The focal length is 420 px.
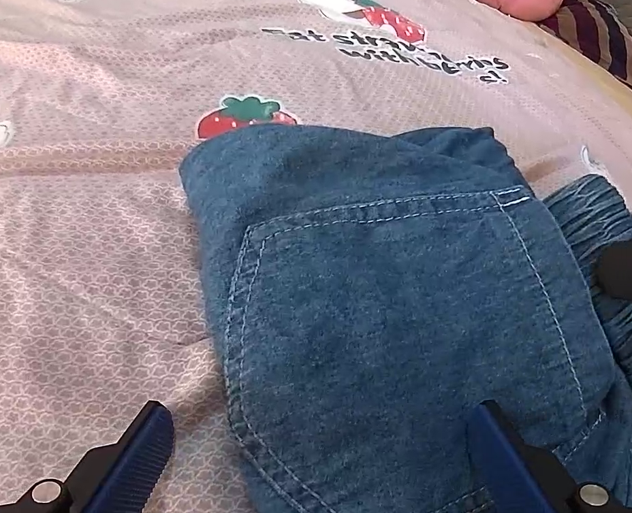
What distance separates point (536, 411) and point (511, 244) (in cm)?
5.2

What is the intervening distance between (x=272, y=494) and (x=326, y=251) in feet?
0.225

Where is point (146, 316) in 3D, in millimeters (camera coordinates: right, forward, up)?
(-59, 136, -20)

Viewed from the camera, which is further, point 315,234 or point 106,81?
point 106,81

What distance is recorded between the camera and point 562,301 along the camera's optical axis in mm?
112

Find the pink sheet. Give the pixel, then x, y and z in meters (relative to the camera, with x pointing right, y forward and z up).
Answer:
(11, 275), at (-0.115, 0.128, -0.004)

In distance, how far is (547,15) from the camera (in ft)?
2.907

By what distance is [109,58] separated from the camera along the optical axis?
239 mm

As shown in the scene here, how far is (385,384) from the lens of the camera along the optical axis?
0.102 m

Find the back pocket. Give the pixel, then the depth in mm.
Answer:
(385, 343), 108 mm

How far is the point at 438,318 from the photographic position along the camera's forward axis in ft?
0.368

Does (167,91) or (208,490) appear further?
(167,91)

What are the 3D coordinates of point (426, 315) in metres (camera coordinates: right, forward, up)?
(0.031, 0.113, -0.016)

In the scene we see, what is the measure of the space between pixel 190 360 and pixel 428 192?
0.096 metres

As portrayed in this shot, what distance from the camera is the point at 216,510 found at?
0.337 ft

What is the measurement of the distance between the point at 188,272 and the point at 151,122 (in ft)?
0.352

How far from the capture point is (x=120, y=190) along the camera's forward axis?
6.70 inches

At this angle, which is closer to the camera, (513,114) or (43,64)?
(43,64)

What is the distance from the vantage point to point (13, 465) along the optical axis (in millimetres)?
91
